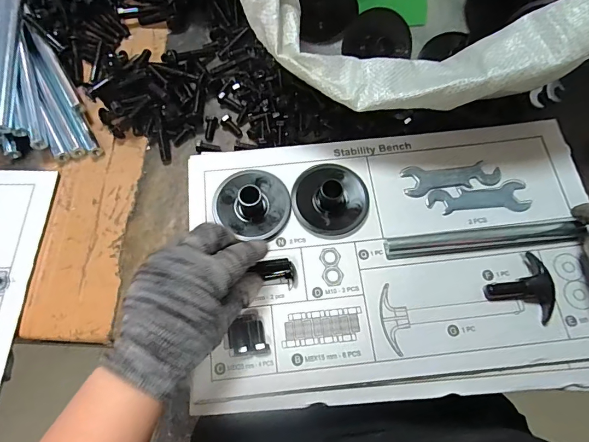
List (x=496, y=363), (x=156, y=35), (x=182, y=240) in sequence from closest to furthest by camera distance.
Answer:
(x=182, y=240)
(x=496, y=363)
(x=156, y=35)

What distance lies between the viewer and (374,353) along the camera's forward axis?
1.104 feet

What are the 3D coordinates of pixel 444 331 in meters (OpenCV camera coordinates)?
(0.126, 0.093, 0.345)

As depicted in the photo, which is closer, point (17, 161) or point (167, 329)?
point (167, 329)

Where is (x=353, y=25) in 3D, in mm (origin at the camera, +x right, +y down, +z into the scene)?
(59, -194, 406)

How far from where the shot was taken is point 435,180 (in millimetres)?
394

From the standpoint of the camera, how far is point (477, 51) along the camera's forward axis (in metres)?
0.351

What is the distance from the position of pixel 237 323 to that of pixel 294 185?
0.138 metres

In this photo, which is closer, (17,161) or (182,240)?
(182,240)

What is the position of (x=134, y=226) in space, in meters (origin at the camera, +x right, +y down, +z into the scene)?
(-0.159, 0.006, 0.402)

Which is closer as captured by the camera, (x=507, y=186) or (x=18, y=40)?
(x=507, y=186)

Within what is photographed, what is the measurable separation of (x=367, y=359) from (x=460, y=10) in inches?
13.96

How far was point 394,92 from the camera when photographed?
0.344 m

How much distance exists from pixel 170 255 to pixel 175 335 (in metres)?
0.055

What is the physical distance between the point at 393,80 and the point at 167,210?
0.804 ft

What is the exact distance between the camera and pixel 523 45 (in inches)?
12.94

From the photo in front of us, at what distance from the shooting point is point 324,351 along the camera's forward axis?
0.338 meters

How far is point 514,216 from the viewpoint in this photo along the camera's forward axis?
378 mm

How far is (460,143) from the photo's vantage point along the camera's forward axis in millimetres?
411

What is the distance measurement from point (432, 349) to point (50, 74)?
1.593 ft

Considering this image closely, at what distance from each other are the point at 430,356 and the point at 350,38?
30.7cm

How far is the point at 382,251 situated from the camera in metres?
0.369

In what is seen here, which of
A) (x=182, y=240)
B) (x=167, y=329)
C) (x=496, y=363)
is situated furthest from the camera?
(x=496, y=363)
